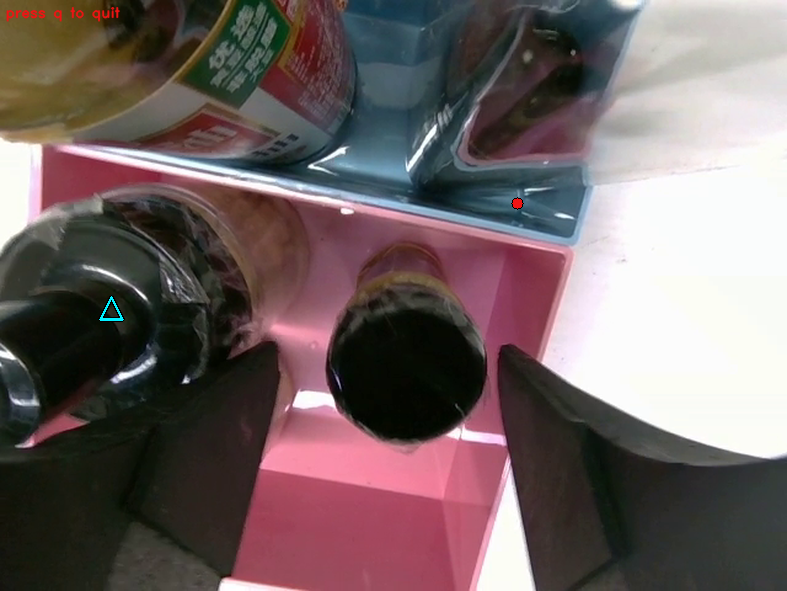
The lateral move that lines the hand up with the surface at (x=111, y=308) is 5.5 centimeters to the left.
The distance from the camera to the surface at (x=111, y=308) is 9.9 centimeters.
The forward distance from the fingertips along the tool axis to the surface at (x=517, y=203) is 6.8 centimeters.
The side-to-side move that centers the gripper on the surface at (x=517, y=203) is 5.0 centimeters to the right.
